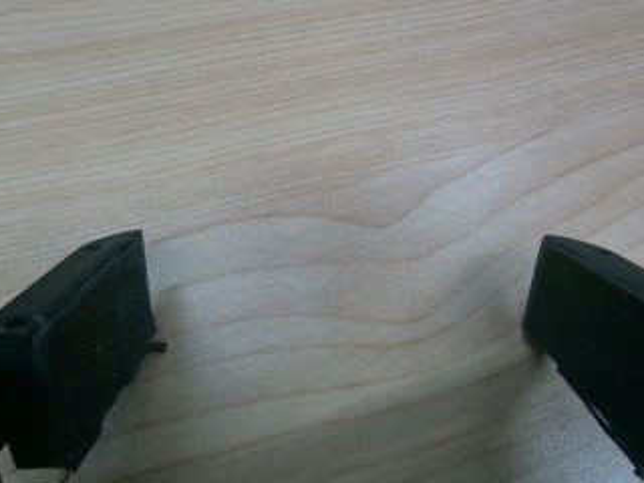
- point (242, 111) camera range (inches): 5.0
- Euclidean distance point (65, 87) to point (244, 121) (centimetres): 5.7
